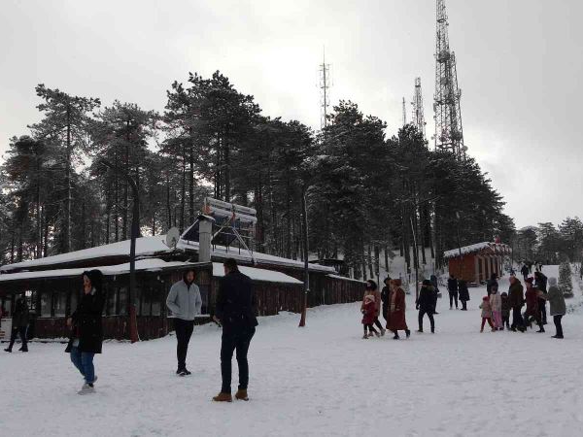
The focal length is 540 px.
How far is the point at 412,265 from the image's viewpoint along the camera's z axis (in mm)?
60966

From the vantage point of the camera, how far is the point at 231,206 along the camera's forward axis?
29.2 meters

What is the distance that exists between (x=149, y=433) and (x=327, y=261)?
35428 mm

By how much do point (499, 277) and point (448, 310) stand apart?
21.4 metres

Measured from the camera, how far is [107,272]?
68.7 feet

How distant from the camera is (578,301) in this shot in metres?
27.6

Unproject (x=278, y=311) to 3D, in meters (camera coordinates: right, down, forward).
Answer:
(-0.69, 4.79, 28.04)

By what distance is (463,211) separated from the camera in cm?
5640

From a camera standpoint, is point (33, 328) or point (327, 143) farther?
point (327, 143)

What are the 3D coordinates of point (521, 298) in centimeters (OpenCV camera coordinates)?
(705, 246, 1709)

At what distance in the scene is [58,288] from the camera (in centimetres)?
2357

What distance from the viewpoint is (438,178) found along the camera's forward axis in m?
57.8

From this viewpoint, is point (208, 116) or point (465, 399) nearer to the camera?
point (465, 399)

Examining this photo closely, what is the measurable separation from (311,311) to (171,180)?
26243 mm

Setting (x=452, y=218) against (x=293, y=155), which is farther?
(x=452, y=218)

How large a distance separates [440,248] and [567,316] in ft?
114

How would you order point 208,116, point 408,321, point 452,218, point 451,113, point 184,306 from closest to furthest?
point 184,306 < point 408,321 < point 208,116 < point 452,218 < point 451,113

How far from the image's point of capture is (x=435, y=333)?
57.5 ft

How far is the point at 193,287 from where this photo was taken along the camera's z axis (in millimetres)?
9631

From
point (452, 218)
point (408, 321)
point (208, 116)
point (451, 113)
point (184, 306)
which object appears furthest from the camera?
point (451, 113)

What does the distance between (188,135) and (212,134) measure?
281cm

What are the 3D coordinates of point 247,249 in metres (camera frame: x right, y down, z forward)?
(-2.47, 1.71, 30.21)

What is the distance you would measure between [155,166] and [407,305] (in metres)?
23.5
